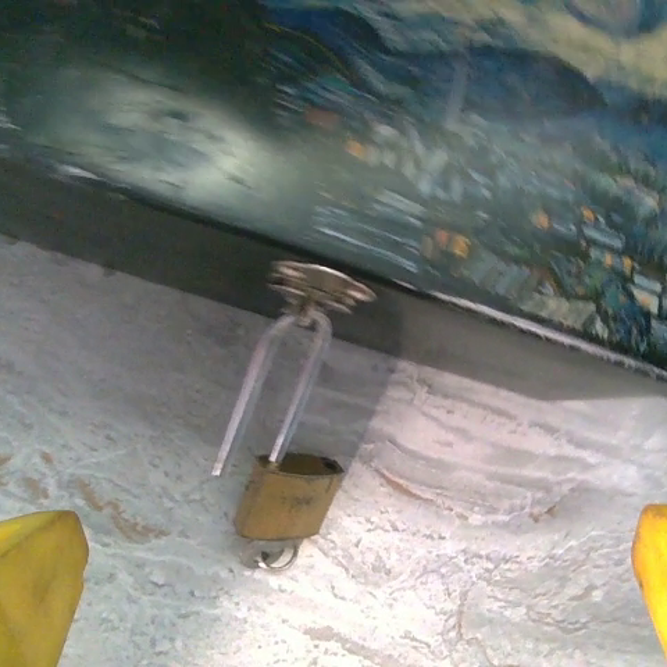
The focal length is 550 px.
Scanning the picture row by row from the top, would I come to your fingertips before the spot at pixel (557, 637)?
yes
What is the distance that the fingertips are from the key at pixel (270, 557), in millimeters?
105 millimeters
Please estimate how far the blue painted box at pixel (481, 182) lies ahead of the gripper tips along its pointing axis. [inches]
2.5 inches
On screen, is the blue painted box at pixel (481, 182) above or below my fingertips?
above
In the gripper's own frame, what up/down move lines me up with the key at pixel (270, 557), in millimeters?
77 millimeters down
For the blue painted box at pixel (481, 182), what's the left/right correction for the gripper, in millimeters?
29 millimeters right
